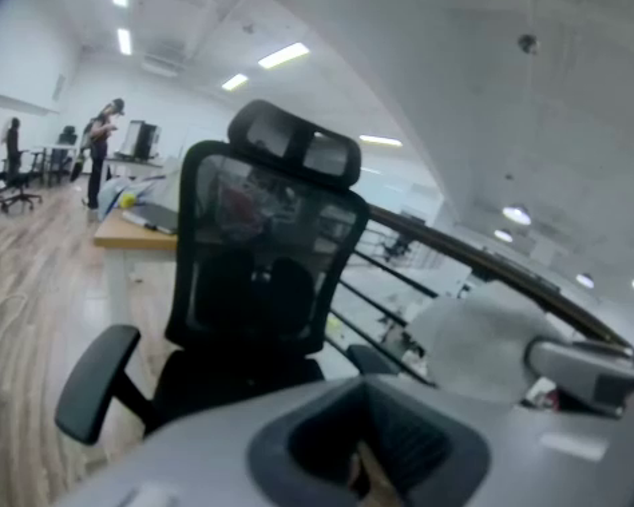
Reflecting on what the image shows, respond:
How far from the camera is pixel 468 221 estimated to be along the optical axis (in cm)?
465.2

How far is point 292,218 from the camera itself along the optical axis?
547mm

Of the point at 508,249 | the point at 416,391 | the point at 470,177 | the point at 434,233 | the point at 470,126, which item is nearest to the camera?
the point at 416,391

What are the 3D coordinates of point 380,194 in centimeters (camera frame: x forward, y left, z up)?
(518.7, -166.7, 163.1)

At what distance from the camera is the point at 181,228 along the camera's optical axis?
1.519 ft

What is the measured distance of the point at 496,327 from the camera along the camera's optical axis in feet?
0.34

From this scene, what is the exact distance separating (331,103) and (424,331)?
5058 mm

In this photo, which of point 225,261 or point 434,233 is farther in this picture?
point 434,233

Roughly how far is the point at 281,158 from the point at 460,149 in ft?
10.55

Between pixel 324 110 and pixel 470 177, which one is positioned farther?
pixel 324 110

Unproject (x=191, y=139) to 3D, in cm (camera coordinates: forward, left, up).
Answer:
(437.6, 306.7, 273.9)

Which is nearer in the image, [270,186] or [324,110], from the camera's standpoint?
[270,186]

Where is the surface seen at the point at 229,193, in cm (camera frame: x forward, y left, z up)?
(49.4, 21.9, 15.0)

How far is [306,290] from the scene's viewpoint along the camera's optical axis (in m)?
0.58

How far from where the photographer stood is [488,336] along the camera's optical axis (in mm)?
105

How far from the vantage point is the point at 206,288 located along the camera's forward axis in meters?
0.49

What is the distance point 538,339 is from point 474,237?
6.27 m

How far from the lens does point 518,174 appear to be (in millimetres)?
2432

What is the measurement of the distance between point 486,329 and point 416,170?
5.46 meters

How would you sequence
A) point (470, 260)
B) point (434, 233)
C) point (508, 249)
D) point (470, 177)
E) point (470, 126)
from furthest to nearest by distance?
point (508, 249) > point (470, 177) > point (470, 126) > point (434, 233) > point (470, 260)

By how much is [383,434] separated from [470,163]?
404.9 centimetres

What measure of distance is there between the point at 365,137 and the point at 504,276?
5.31m

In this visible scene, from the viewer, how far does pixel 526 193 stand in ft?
9.06
